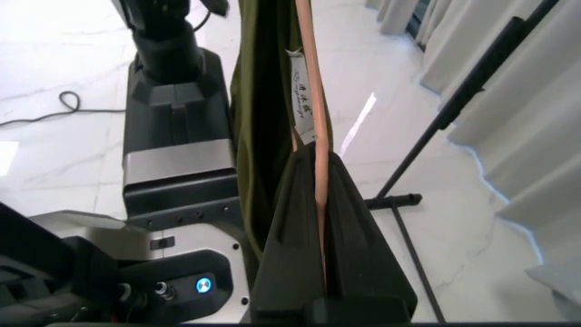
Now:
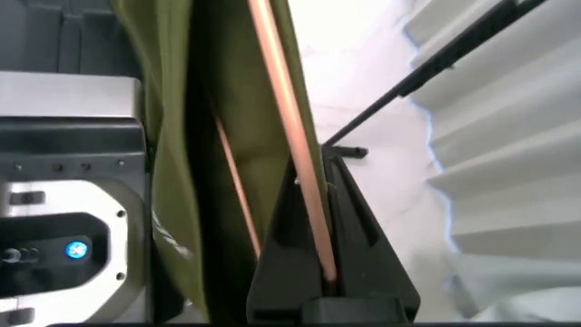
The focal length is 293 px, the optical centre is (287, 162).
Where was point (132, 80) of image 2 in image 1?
[227, 140]
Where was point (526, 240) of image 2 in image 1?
out of view
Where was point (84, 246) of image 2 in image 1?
[209, 281]
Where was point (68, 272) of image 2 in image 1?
[199, 305]
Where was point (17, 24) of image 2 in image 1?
[143, 120]
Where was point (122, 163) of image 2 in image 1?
[226, 209]
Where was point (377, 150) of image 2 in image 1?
[431, 194]
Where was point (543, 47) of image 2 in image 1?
[564, 60]
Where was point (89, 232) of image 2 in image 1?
[212, 267]
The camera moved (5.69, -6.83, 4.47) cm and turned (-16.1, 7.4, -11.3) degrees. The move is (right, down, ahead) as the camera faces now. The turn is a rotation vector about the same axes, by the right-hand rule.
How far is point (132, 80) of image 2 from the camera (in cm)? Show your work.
In image 1: (227, 140)
Lens distortion: small
With the camera's turn undone = (227, 140) rotated by (16.1, -7.4, 11.3) degrees = (195, 34)
Shift in x = 195 − 132 = 63 px
Pixels from centre = 195 − 287 = -92 px
Depth = (focal length × move right − pixels from centre × move ahead) ÷ shift = (293 × 5.69 − (-92) × 4.47) ÷ 63 = (1667.17 − (-411.24)) ÷ 63 = 2078.41 ÷ 63 = 33.0 cm
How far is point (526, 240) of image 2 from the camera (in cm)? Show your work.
In image 1: out of view, so can't triangulate
Depth by eye ≈ 95.0 cm
